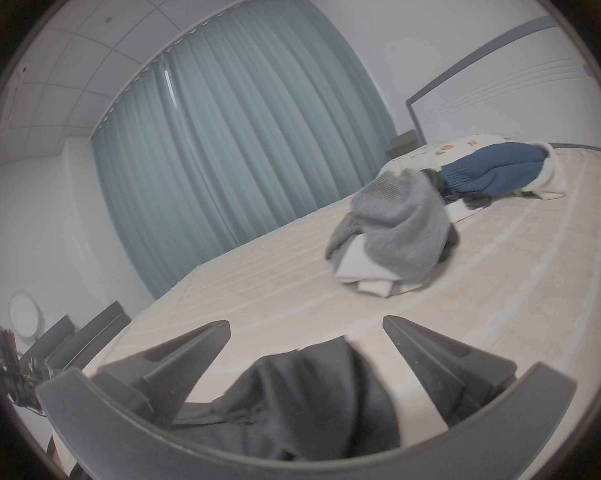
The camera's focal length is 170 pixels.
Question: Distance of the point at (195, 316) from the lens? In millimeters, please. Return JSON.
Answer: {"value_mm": 366}

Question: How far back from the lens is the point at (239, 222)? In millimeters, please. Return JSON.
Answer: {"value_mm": 1433}

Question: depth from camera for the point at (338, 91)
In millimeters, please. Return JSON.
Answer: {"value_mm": 1100}

